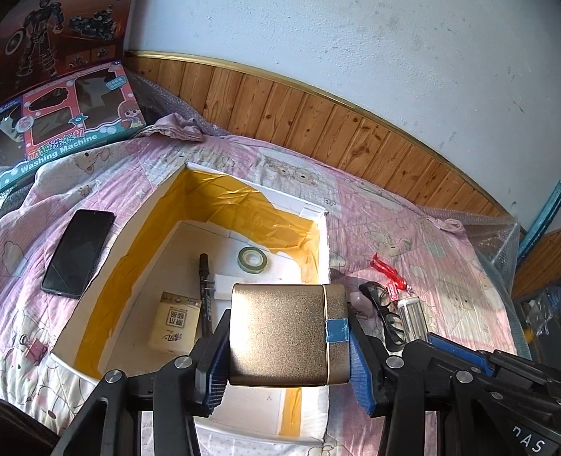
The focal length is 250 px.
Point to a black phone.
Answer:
[77, 259]

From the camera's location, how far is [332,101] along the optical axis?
63.1cm

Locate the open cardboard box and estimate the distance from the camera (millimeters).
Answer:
(160, 219), 318 millimeters

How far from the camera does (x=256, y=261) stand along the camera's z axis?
1.301 feet

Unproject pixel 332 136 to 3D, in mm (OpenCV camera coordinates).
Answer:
(154, -282, 701)

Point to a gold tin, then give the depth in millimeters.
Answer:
[286, 333], 92 millimeters

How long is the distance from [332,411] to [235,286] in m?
0.27

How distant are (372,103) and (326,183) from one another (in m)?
0.29

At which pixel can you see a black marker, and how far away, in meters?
(206,292), 0.316 meters

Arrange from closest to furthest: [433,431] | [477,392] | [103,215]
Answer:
[477,392] < [433,431] < [103,215]

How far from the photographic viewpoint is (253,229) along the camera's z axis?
40.3 cm

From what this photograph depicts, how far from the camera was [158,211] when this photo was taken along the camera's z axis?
300mm

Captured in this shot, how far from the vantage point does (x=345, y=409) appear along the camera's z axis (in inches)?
10.03

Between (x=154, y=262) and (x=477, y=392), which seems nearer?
(x=477, y=392)

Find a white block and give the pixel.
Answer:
[224,286]

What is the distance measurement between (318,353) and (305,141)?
712 millimetres

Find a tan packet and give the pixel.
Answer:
[174,326]

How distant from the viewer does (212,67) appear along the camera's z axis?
23.09 inches

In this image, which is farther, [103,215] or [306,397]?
[103,215]

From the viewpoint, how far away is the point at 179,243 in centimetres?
37.5

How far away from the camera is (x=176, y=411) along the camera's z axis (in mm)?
48

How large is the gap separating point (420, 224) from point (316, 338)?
0.81m

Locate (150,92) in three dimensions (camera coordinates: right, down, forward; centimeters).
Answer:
(-40.3, -43.2, 60.3)
